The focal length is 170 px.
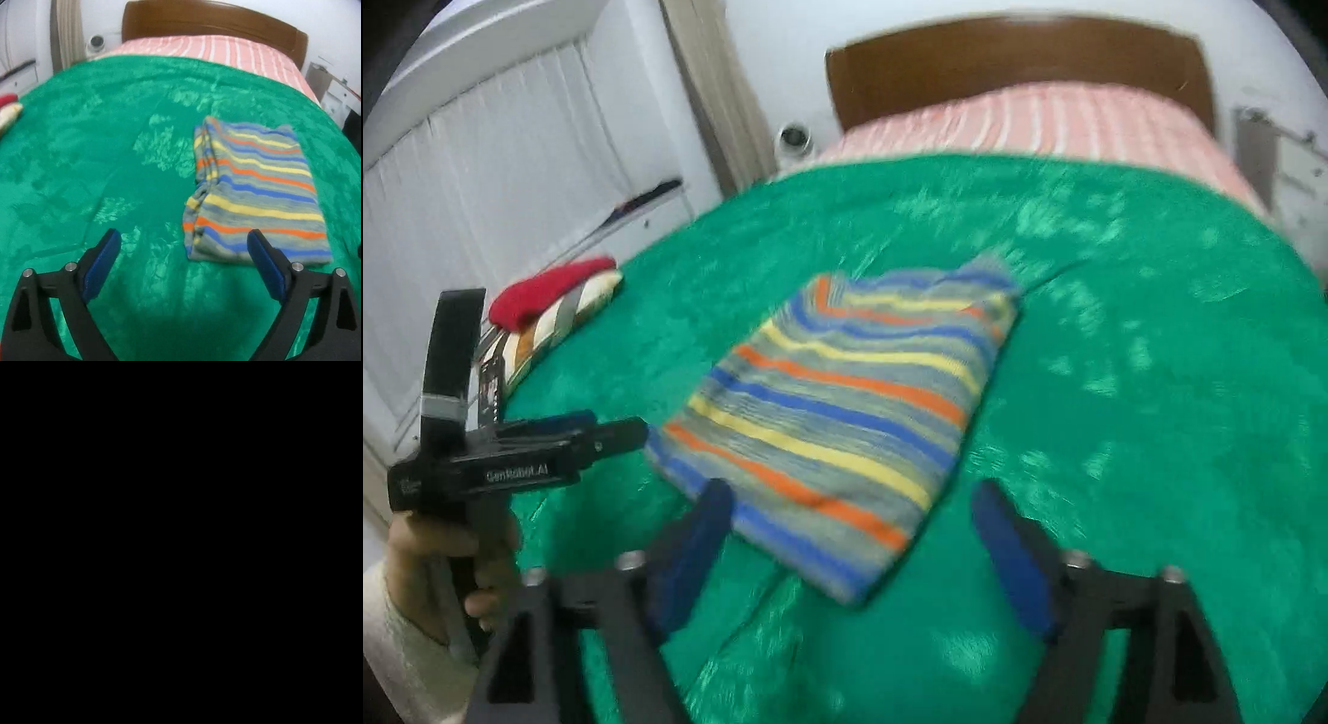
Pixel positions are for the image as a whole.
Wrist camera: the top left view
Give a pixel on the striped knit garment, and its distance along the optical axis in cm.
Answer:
(253, 188), 20.8 cm

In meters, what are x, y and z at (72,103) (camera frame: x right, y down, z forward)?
(-0.279, -0.199, 0.347)

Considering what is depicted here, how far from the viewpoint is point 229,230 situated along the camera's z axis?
17.0 cm

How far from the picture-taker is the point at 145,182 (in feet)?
0.70

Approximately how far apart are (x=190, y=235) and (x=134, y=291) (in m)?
0.08

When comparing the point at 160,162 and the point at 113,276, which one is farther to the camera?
the point at 160,162

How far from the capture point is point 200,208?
0.18 m

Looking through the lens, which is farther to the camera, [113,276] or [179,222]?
[179,222]

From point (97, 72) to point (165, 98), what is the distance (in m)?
0.43

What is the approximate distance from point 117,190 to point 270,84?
2.837 ft

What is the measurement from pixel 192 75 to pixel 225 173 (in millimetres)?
520

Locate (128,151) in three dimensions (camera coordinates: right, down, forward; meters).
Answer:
(-0.077, -0.043, 0.247)

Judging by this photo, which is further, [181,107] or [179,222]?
[181,107]

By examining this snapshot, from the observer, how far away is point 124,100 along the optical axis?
1.173ft

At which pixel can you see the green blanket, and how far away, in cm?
(79, 172), 21.2 cm

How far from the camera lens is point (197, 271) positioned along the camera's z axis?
0.487 ft

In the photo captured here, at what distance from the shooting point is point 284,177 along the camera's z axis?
22.9 cm

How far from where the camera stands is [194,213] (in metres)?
0.18

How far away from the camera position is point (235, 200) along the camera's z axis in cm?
19.2
